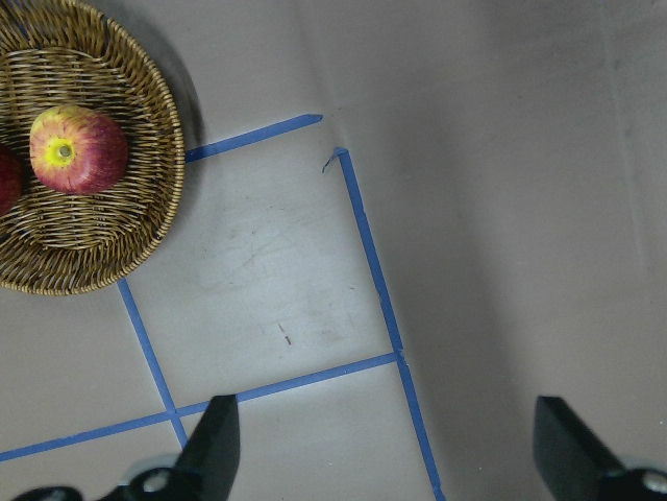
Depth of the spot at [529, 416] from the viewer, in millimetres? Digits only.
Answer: 455
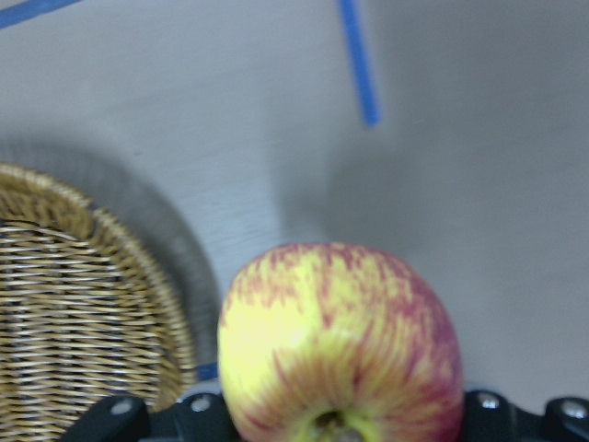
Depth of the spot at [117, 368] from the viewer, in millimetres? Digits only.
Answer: 258
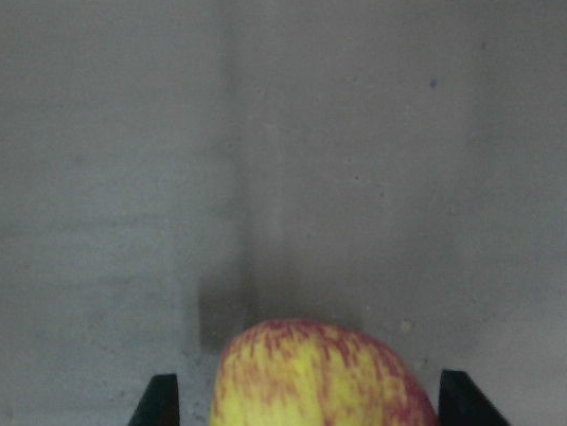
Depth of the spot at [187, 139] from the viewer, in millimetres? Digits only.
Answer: 153
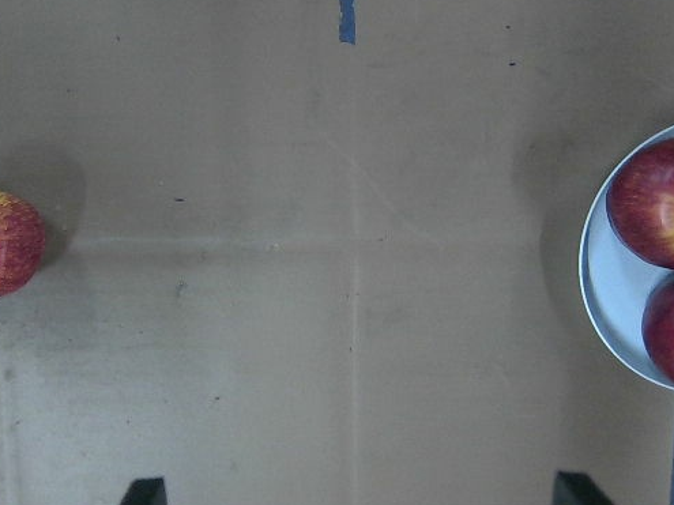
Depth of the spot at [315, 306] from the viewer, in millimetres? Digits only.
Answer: 431
